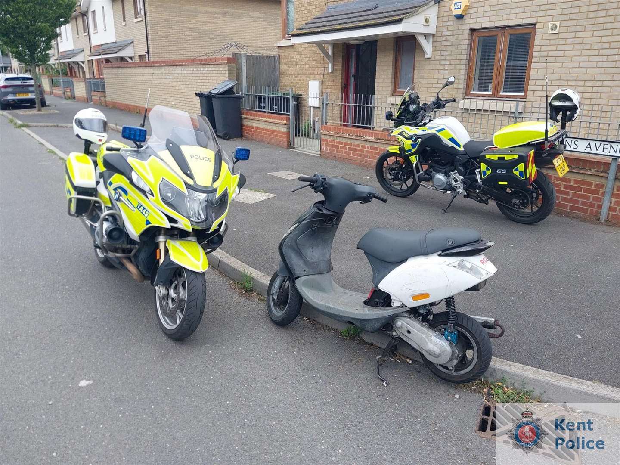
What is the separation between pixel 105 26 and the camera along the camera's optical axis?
30.5 metres

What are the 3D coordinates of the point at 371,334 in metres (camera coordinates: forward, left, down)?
(3.88, -0.47, 0.78)

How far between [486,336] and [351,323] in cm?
95

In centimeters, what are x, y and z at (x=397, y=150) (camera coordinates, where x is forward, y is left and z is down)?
(771, -133, -125)

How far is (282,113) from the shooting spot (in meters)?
12.7

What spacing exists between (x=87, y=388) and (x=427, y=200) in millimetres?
5771

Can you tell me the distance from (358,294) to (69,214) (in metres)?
2.88

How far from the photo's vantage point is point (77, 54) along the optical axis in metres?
36.0

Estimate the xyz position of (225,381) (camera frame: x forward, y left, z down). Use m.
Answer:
(3.39, 0.56, 0.99)

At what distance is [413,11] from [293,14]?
20.4 feet

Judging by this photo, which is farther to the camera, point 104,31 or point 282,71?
point 104,31

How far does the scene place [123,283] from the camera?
4973mm

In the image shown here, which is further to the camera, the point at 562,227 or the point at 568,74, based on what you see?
the point at 568,74

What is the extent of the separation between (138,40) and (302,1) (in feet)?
45.5

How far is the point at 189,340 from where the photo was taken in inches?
153

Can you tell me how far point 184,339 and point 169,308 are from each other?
0.27m

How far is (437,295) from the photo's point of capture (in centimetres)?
308

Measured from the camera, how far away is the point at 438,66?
10.5 metres

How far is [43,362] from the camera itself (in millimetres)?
3564

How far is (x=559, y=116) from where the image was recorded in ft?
25.0

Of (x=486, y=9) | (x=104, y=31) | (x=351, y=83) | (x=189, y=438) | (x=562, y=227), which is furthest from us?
(x=104, y=31)

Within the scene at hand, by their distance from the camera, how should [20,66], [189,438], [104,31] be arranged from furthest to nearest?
[20,66], [104,31], [189,438]

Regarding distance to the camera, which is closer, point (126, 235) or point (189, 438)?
point (189, 438)
